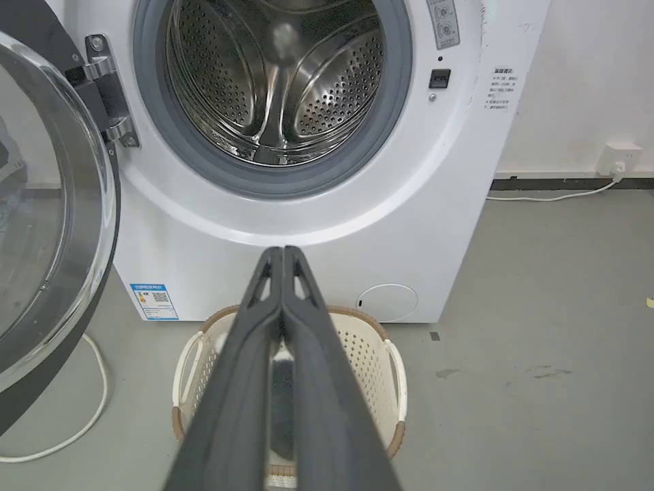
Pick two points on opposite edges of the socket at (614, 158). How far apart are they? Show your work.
True size ~ 11.0 cm
Edge pixels: (598, 158), (639, 158)
Apparent size = 639 - 598 = 41 px
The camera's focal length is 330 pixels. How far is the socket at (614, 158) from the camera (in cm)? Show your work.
Distance = focal length * true size / apparent size = 330 * 11.0 / 41 = 88.5 cm
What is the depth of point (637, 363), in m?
0.58
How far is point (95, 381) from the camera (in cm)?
62.5
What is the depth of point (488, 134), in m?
0.41
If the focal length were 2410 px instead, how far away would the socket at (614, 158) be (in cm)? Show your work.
Distance = focal length * true size / apparent size = 2410 * 11.0 / 41 = 646.6 cm
